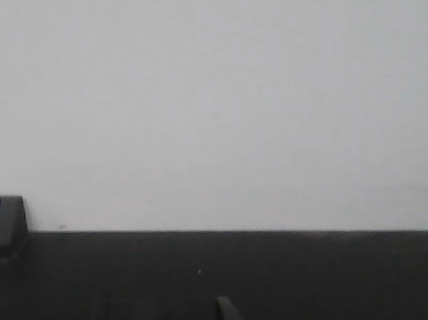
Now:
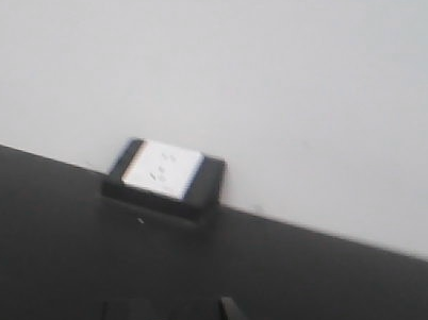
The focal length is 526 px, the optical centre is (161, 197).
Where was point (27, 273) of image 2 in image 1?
out of view
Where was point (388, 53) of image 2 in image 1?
[120, 87]
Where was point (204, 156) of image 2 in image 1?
[1, 198]
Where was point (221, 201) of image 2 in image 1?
[31, 229]
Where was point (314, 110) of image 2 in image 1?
[80, 140]
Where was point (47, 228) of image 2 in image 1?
out of view
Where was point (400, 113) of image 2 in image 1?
[143, 130]
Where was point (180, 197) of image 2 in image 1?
out of view
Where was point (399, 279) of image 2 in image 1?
[174, 256]
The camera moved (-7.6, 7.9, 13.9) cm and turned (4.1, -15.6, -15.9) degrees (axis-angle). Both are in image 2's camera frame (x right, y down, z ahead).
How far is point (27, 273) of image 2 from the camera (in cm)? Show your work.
Same point in image 1: out of view, so can't triangulate
Depth by eye: about 50.6 cm
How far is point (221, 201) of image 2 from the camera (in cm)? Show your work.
Same point in image 1: (31, 229)
Lens distortion: small
With the camera's turn undone = (31, 229) rotated by (-4.1, 15.6, 15.9) degrees = (166, 249)
Disparity in x = 166 - 221 = -55 px
Pixels from centre = 166 - 161 = 5 px
Depth = (focal length * move right - pixels from centre * move ahead) / disparity = (526 * (-7.6) - 5 * 13.9) / (-55) = (-3997.6 - 69.5) / (-55) = -4067.1 / (-55) = 73.9 cm
